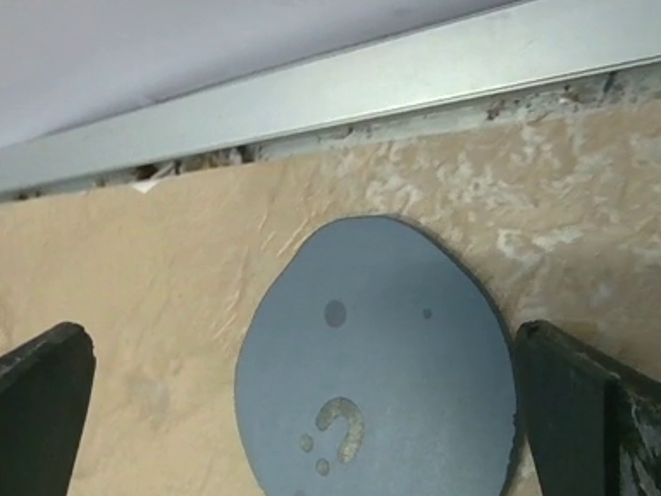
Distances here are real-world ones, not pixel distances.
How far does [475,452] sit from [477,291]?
3.4 centimetres

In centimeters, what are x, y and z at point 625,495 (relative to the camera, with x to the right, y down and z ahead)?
(3.9, 3.3, 10.0)

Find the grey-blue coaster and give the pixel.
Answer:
[377,419]

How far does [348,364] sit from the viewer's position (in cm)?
18.4

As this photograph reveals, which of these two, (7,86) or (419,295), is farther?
(7,86)

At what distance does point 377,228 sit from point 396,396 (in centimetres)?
4.0

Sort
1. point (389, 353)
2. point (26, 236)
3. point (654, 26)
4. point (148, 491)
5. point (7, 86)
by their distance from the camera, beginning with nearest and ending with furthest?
point (654, 26), point (389, 353), point (148, 491), point (7, 86), point (26, 236)

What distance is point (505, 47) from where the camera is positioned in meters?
0.178

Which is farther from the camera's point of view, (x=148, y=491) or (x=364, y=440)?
(x=148, y=491)

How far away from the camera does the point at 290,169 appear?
0.202 metres

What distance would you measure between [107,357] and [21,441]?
0.144 meters

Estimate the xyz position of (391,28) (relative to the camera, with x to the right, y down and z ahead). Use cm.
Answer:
(1.6, -5.9, 20.3)

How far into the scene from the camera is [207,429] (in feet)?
0.706

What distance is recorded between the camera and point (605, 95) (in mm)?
167

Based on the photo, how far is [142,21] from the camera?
0.699ft

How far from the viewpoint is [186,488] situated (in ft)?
0.720

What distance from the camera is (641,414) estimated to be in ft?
0.315

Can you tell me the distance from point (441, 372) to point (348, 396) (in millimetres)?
28
